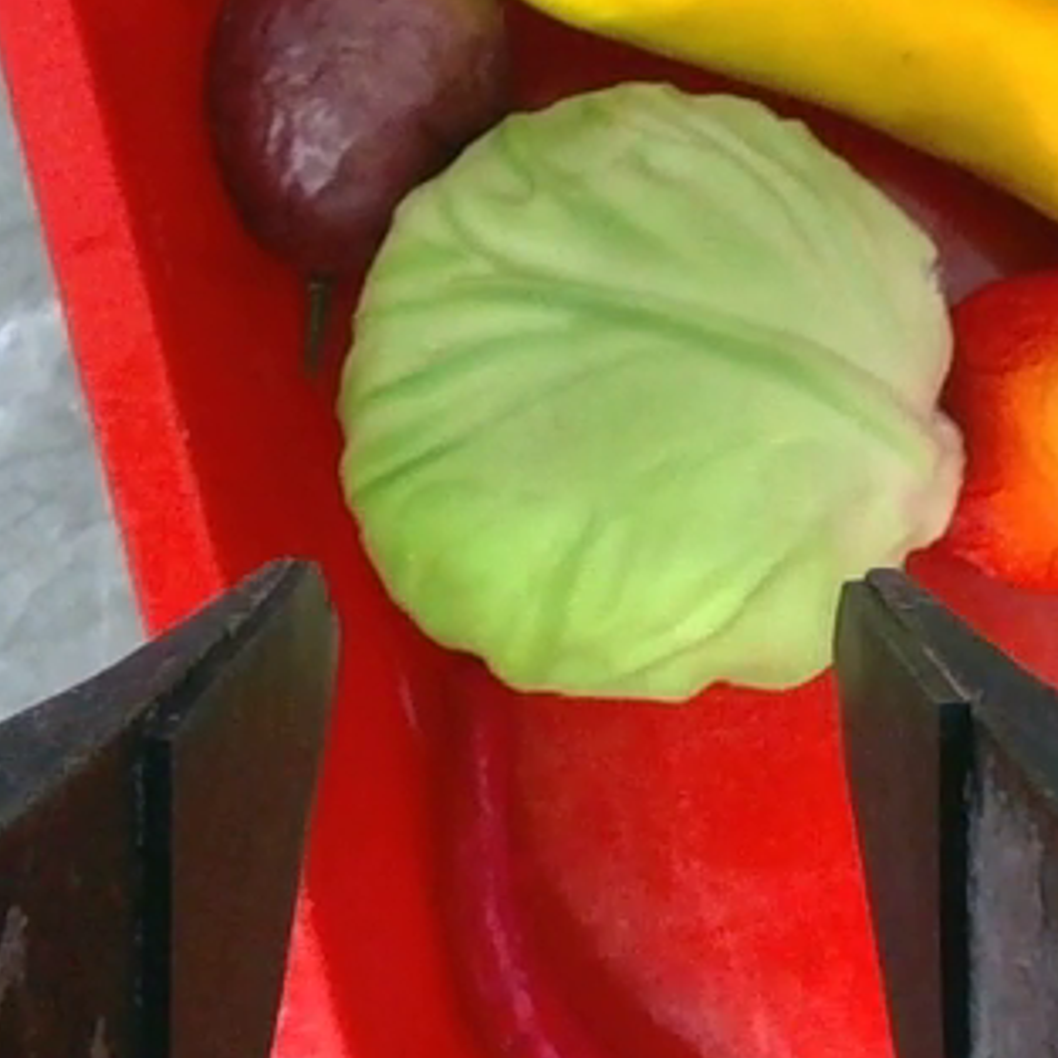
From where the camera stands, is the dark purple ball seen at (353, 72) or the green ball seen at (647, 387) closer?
the green ball
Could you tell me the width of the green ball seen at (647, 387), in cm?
About 9.1cm, judging by the image.
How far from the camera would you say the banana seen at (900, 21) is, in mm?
It's roughly 256mm from the lens.
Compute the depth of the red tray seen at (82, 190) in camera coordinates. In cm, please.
I'd estimate 21.7cm.
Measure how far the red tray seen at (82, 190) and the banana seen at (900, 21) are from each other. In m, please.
About 0.139m apart.
